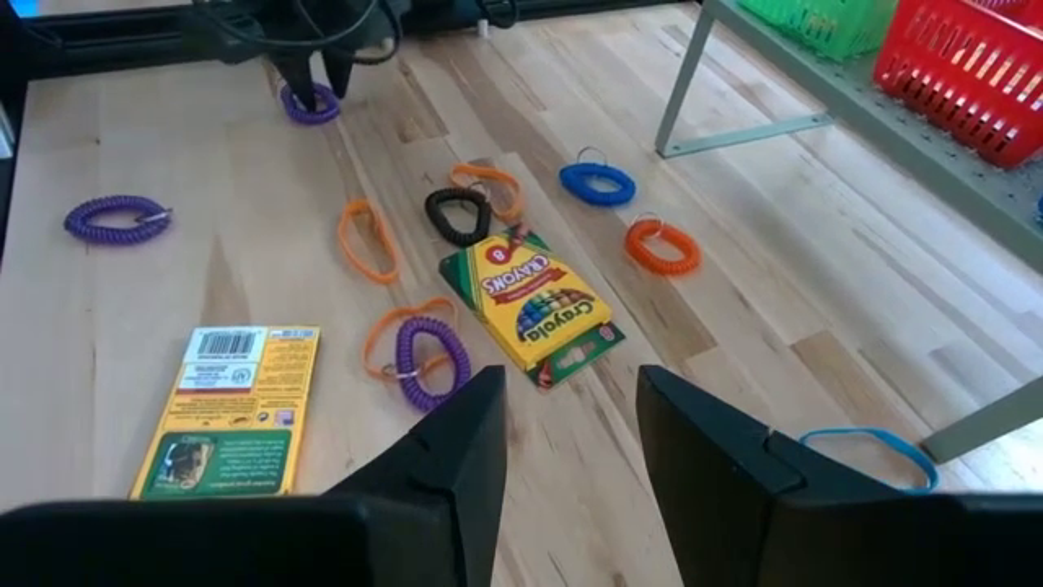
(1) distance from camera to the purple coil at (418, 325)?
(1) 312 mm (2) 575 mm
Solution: (1) 312 mm
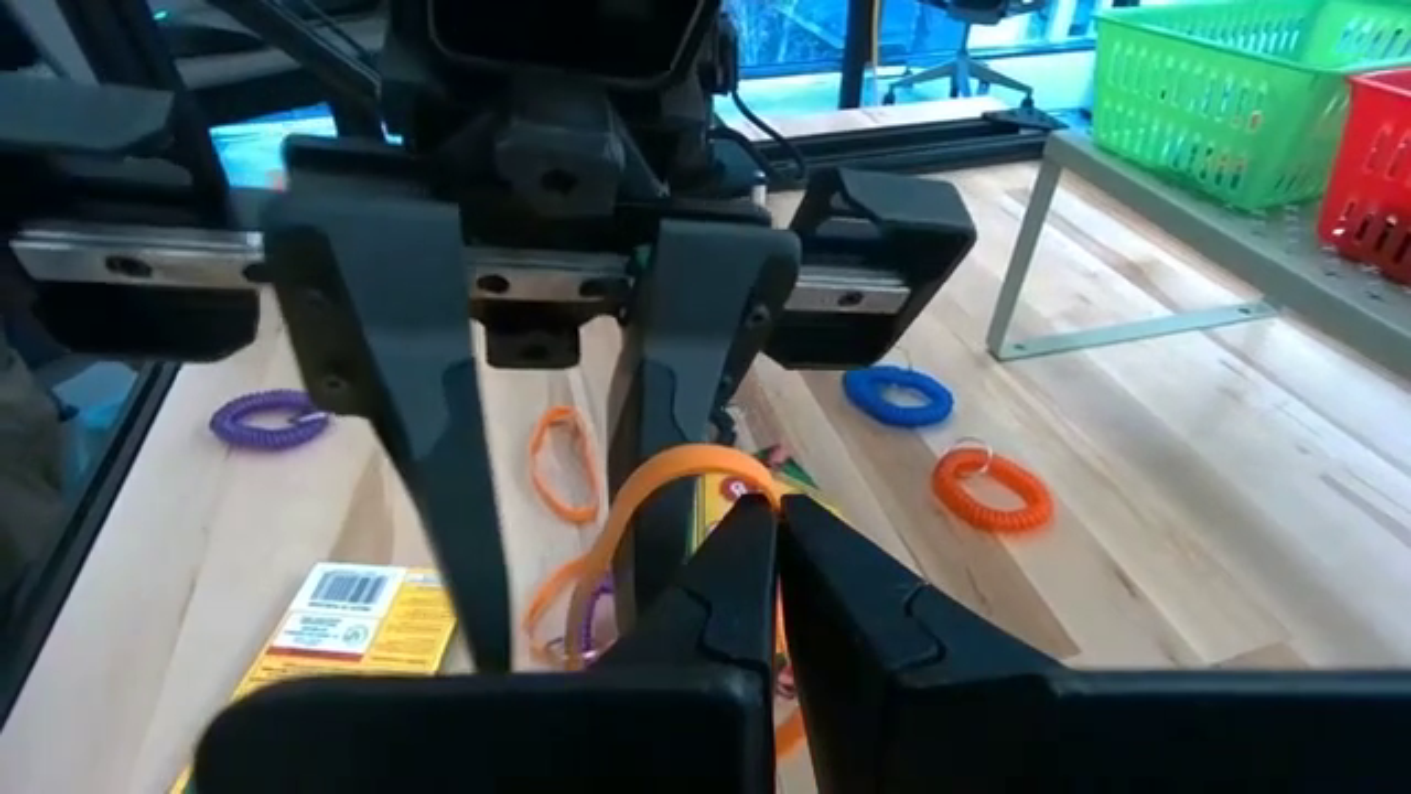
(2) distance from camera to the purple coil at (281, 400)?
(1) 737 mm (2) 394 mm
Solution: (2) 394 mm
